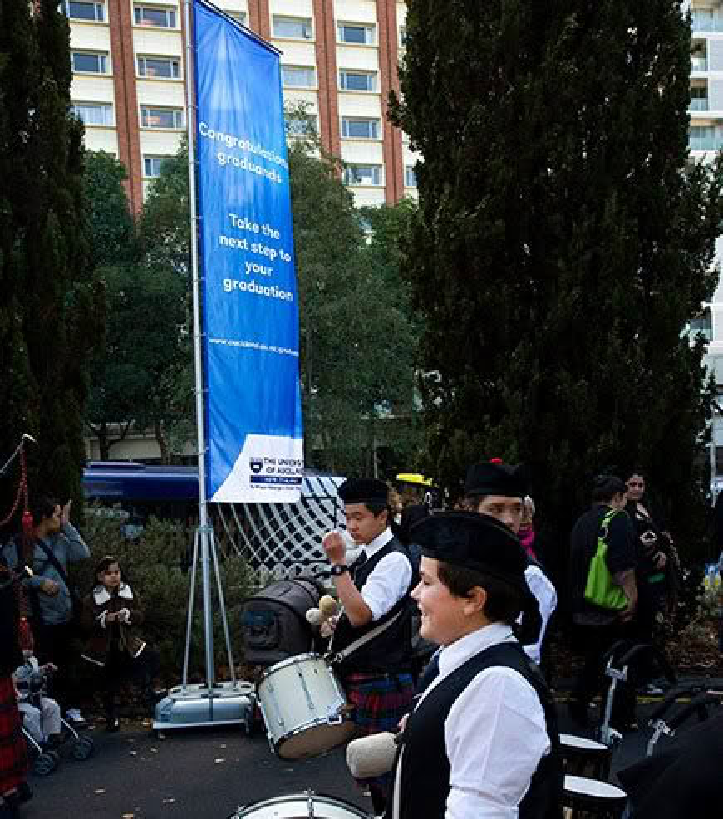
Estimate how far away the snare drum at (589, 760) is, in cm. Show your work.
Edge pixels: (562, 756), (611, 756)
Real size ≈ 18.6 cm
Size in pixels = 611 − 562 = 49 px
Focal length ≈ 1070 px
Depth = focal length × real size / size in pixels = 1070 × 18.6 / 49 = 406.2 cm
